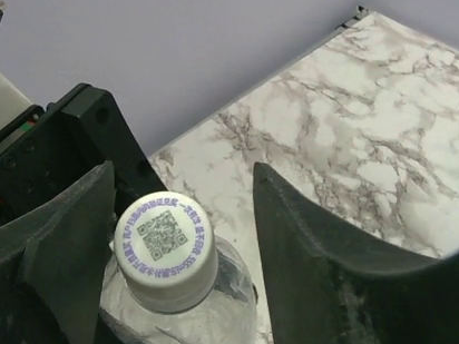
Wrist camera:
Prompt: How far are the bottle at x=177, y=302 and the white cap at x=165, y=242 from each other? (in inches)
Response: 0.8

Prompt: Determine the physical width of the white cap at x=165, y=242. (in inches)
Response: 1.1

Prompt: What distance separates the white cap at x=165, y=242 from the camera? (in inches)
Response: 4.8

